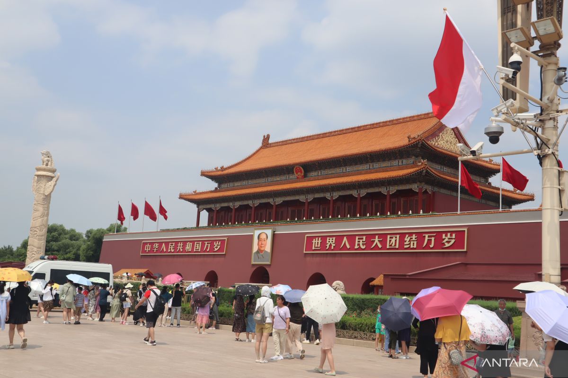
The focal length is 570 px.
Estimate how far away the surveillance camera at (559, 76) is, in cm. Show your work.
Opposite edges: (560, 66), (560, 85)
Real span ≈ 32.5 cm
Span in pixels = 85 − 66 = 19 px
Distance from the camera = focal length × real span ÷ span in pixels = 570 × 32.5 ÷ 19 = 975.0 cm
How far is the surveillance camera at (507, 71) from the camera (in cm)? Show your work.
Opposite edges: (496, 67), (516, 74)
Real span ≈ 36.8 cm
Span in pixels = √((516 − 496)² + (74 − 67)²) = 21 px
Distance from the camera = focal length × real span ÷ span in pixels = 570 × 36.8 ÷ 21 = 998.9 cm
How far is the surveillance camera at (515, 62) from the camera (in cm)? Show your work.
Opposite edges: (517, 51), (517, 72)
Real span ≈ 35.2 cm
Span in pixels = 72 − 51 = 21 px
Distance from the camera = focal length × real span ÷ span in pixels = 570 × 35.2 ÷ 21 = 955.4 cm
